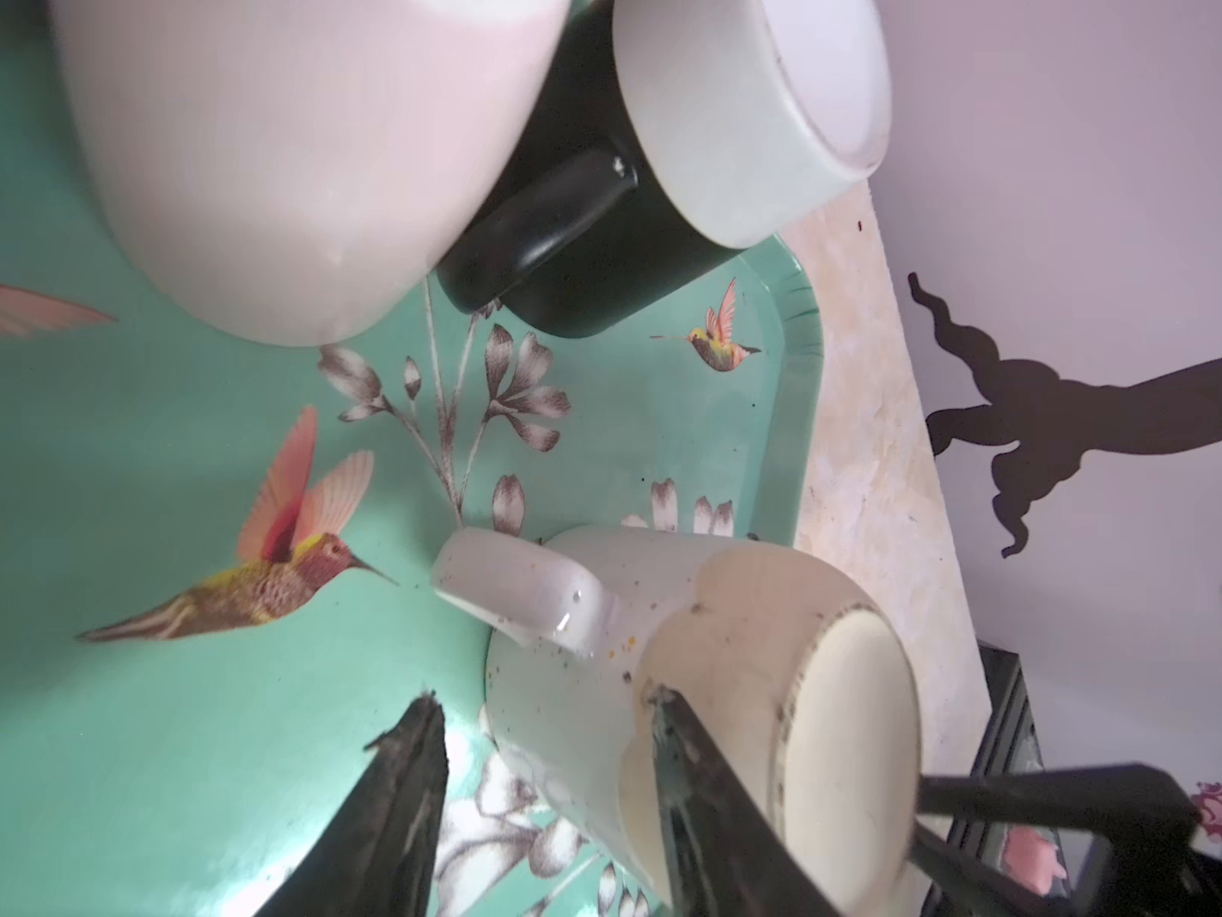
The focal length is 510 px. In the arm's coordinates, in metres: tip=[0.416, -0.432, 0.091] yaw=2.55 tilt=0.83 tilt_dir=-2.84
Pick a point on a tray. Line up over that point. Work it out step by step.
Tray: pixel (33, 772)
Where the gripper would land: (402, 652)
Offset right in the image ≈ -0.079 m
Offset up in the image ≈ -0.012 m
Image right, in the arm's axes = (cos(yaw), sin(yaw)) = (cos(2.55), sin(2.55)) = (-0.830, 0.558)
Image up, in the arm's axes = (-sin(yaw), cos(yaw)) = (-0.558, -0.830)
Move = offset right × image right + offset up × image up = -0.079 × (-0.830, 0.558) + (-0.012) × (-0.558, -0.830) = (0.072, -0.034) m
New position = tip + move = (0.416, -0.432) + (0.072, -0.034) = (0.488, -0.466) m
Length of the move = √(0.072² + (-0.034)²) = 0.080 m
Already lined up (within 0.02 m)? 0.080 ≥ 0.02, so no
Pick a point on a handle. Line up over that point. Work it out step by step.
Handle: pixel (522, 587)
Where the gripper would land: (402, 652)
Offset right in the image ≈ 0.008 m
Offset up in the image ≈ 0.022 m
Image right, in the arm's axes = (cos(yaw), sin(yaw)) = (cos(2.55), sin(2.55)) = (-0.830, 0.558)
Image up, in the arm's axes = (-sin(yaw), cos(yaw)) = (-0.558, -0.830)
Move = offset right × image right + offset up × image up = 0.008 × (-0.830, 0.558) + 0.022 × (-0.558, -0.830) = (-0.019, -0.014) m
New position = tip + move = (0.416, -0.432) + (-0.019, -0.014) = (0.397, -0.446) m
Length of the move = √((-0.019)² + (-0.014)²) = 0.024 m
Already lined up (within 0.02 m)? 0.024 ≥ 0.02, so no
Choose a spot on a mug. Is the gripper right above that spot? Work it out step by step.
Mug: pixel (619, 613)
Where the gripper would land: (402, 652)
Offset right in the image ≈ 0.034 m
Offset up in the image ≈ 0.016 m
Image right, in the arm's axes = (cos(yaw), sin(yaw)) = (cos(2.55), sin(2.55)) = (-0.830, 0.558)
Image up, in the arm's axes = (-sin(yaw), cos(yaw)) = (-0.558, -0.830)
Move = offset right × image right + offset up × image up = 0.034 × (-0.830, 0.558) + 0.016 × (-0.558, -0.830) = (-0.037, 0.006) m
New position = tip + move = (0.416, -0.432) + (-0.037, 0.006) = (0.379, -0.426) m
Length of the move = √((-0.037)² + 0.006²) = 0.037 m
Lined up (within 0.02 m)? 0.037 ≥ 0.02, so no
